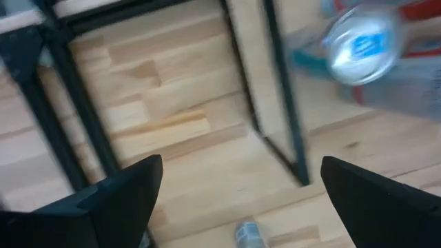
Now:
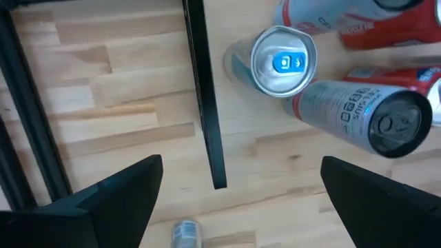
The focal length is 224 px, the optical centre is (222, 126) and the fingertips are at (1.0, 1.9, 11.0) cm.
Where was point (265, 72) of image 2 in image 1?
[343, 60]
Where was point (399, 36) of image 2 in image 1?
out of view
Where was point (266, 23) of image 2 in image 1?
[313, 11]
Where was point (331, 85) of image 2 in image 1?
[401, 64]
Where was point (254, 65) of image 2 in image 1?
[329, 54]
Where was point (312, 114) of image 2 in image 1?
[383, 96]
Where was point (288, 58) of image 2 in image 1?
[367, 41]
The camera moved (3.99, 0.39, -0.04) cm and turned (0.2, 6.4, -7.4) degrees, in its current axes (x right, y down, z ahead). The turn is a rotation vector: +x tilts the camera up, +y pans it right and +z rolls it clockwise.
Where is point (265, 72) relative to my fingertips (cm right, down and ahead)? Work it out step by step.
Same point in image 1: (343, 60)
Lens distortion: small
With the camera's turn undone = (343, 60) rotated by (-0.2, -6.4, 7.4) degrees = (319, 78)
Disparity in x = 319 − 265 = 54 px
Pixels from centre = 319 − 222 = 97 px
Depth = (focal length × move right − pixels from centre × move ahead) ÷ disparity = (224 × 3.99 − 97 × (-0.04)) ÷ 54 = (893.76 − (-3.88)) ÷ 54 = 897.64 ÷ 54 = 16.6 cm
Right of the camera = (x − centre x) × depth ÷ focal length = (265 − 222) × 16.6 ÷ 224 = 3.2 cm
Down from the camera = (y − centre y) × depth ÷ focal length = (72 − 126) × 16.6 ÷ 224 = -4.0 cm
Offset = (right, down, depth) − fingertips = (3.2, -4.0, 16.6) − (1.0, 1.9, 11.0) = (2.2, -5.9, 5.6) cm
Between the fingers? no
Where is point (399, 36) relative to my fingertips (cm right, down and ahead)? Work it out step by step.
Same point in image 1: out of view, so can't triangulate
Depth ≈ 22.2 cm
Right of the camera ≈ 17.8 cm
Down from the camera ≈ -9.0 cm
Offset = (right, down, depth) − fingertips = (17.8, -9.0, 22.2) − (1.0, 1.9, 11.0) = (16.8, -10.9, 11.2) cm
Between the fingers? no
